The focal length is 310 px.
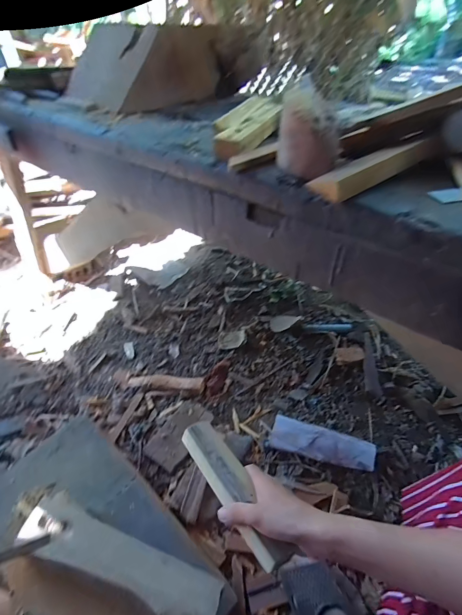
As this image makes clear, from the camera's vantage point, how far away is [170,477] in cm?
68.9

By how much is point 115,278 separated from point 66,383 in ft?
1.474

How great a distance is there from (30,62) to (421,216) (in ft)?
7.906

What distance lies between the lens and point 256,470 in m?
0.431

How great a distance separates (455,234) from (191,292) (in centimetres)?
96.5

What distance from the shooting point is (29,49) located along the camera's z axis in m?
1.757

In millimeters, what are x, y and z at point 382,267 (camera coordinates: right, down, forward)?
(183, -48, 377)

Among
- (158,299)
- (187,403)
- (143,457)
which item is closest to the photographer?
(143,457)

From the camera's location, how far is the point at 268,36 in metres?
2.236

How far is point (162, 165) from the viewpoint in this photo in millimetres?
527

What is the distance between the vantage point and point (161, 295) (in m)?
1.177

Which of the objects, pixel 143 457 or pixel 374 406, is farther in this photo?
pixel 374 406

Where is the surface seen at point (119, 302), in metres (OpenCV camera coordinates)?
(-0.401, -0.018, 1.117)

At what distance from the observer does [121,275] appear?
121.6cm

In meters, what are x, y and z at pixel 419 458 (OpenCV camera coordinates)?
(0.447, 0.359, 0.737)

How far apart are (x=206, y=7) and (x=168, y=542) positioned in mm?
2855

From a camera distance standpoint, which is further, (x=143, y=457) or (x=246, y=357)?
(x=246, y=357)

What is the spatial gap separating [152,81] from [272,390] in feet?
2.752

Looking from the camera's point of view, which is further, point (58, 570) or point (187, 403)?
point (187, 403)

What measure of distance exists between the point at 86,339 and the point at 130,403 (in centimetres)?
32.8

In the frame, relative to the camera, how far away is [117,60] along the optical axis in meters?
0.757

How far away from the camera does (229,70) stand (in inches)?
33.18

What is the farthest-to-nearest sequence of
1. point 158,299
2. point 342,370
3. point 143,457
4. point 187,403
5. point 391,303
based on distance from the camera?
point 158,299 → point 342,370 → point 187,403 → point 143,457 → point 391,303
